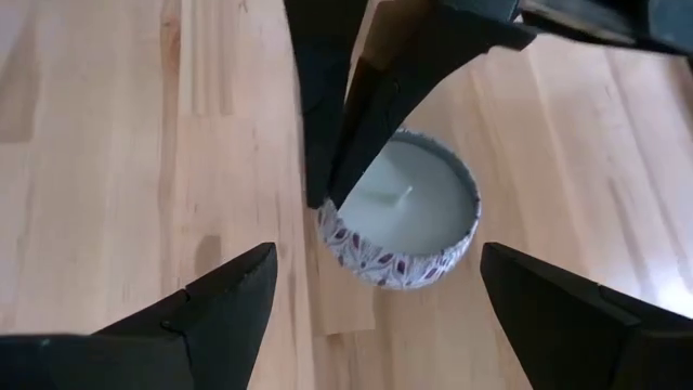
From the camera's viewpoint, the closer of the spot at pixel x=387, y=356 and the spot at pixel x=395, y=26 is the spot at pixel x=395, y=26.
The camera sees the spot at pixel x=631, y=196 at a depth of 30.7cm.
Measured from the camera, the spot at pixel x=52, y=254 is 22.3cm away.
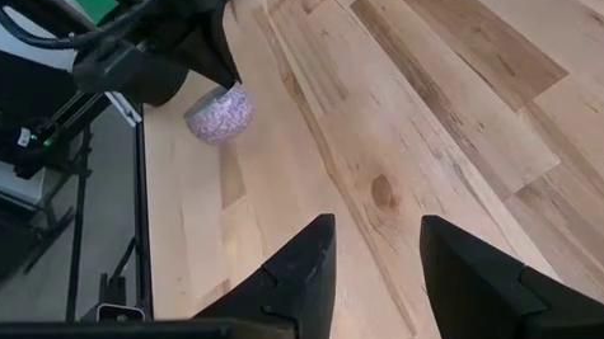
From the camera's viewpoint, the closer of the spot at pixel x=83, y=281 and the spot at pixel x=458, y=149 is the spot at pixel x=458, y=149.
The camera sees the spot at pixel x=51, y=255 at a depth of 282.1cm.
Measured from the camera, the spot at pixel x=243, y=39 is 54.0cm away.
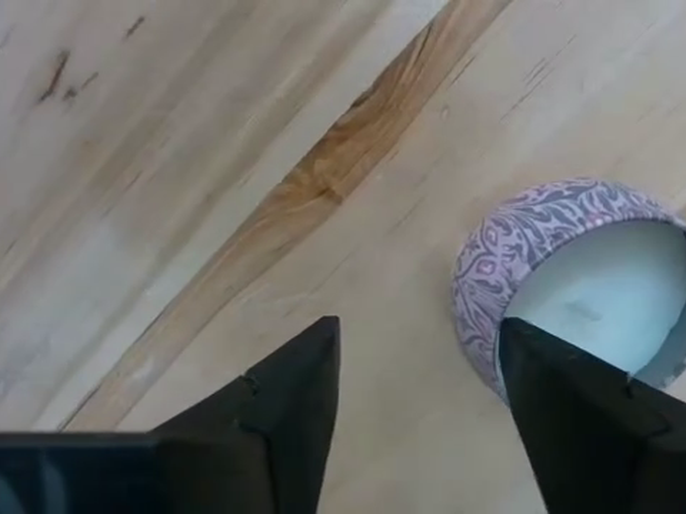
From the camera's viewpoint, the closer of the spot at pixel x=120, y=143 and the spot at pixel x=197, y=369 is the spot at pixel x=120, y=143.
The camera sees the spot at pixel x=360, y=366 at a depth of 14.7cm.
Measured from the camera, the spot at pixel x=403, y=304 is 13.9cm away.
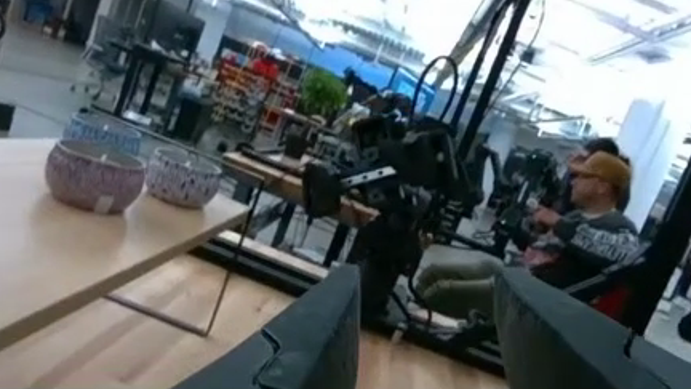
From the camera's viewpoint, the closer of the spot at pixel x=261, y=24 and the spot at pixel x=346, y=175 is the spot at pixel x=346, y=175.
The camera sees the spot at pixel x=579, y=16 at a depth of 367.7cm.
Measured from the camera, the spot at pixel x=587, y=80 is 390.3cm away.
